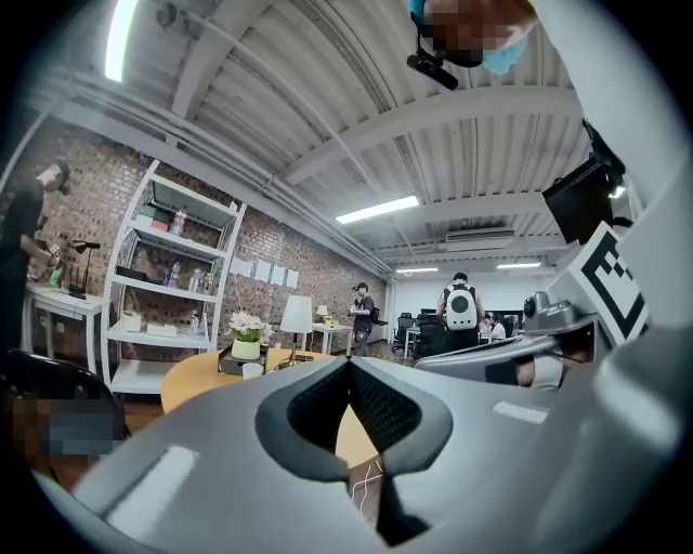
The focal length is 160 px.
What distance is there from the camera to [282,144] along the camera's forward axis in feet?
5.472

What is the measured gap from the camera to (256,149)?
67.55 inches

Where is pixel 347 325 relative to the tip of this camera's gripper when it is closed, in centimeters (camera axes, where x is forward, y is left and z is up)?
(388.6, -3.6, -118.2)

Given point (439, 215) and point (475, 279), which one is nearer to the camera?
point (439, 215)

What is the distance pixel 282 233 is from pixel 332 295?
174.5 cm

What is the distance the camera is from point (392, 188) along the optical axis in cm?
232.2

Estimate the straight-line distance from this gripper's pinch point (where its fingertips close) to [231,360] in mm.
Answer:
701

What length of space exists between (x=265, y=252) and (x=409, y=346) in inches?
166.69

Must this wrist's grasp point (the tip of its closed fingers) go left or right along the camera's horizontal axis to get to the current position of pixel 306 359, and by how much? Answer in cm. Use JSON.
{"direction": "left", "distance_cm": 23.4}

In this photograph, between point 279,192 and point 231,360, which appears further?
point 279,192

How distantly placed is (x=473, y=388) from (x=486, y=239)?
3737 mm

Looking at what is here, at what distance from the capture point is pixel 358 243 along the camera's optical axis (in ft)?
11.552

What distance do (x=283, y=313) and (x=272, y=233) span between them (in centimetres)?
128.6

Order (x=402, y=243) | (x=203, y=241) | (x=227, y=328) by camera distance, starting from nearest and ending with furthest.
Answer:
(x=203, y=241) < (x=227, y=328) < (x=402, y=243)

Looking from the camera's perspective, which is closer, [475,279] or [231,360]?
[231,360]

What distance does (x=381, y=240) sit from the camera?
4.116m

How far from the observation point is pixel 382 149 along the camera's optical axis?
1.677m

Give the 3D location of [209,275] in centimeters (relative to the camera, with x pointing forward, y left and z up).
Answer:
(127.5, 127.6, 0.8)

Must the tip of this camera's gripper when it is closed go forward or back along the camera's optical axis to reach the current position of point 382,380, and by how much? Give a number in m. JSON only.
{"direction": "back", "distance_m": 0.040}

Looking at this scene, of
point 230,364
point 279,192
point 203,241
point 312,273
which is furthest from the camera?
point 312,273

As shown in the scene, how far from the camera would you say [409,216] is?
259.7 cm

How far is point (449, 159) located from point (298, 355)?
8.643 ft

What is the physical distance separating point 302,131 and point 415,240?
133.37 inches

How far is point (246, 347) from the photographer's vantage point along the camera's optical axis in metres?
0.598

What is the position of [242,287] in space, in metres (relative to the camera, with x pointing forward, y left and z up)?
(1.968, 1.380, -0.149)

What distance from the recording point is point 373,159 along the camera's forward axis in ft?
6.007

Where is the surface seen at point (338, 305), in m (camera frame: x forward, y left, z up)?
(3.731, 0.160, -0.686)
